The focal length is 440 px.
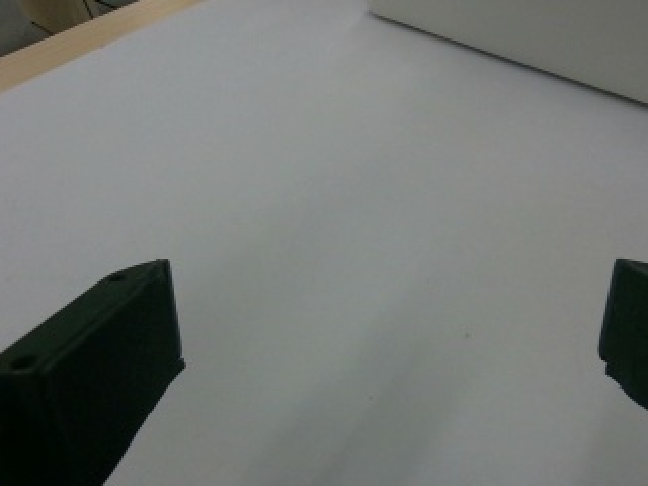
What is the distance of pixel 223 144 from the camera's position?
0.936 ft

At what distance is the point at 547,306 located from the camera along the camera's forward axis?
20.2cm

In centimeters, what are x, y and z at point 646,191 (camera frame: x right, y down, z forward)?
(19.1, -3.1, 24.6)

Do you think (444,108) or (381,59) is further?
(381,59)

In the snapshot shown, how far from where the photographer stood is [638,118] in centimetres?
28.7

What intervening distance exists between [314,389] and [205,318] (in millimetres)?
61

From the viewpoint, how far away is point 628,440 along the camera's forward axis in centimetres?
16.3

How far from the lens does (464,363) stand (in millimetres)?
187

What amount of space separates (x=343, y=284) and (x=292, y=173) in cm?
8.5

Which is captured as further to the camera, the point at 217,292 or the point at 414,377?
the point at 217,292

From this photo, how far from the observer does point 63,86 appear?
0.332 m

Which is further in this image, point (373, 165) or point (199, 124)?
point (199, 124)

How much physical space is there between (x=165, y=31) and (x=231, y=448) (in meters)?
0.350

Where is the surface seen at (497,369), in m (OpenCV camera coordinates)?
(0.075, 0.055, 0.184)

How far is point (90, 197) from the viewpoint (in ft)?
0.849

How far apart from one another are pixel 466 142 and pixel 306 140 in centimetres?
10.4

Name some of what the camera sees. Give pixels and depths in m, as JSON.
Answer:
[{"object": "white bin", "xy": [574, 39], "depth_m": 0.287}]

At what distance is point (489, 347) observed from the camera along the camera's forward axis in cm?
19.1
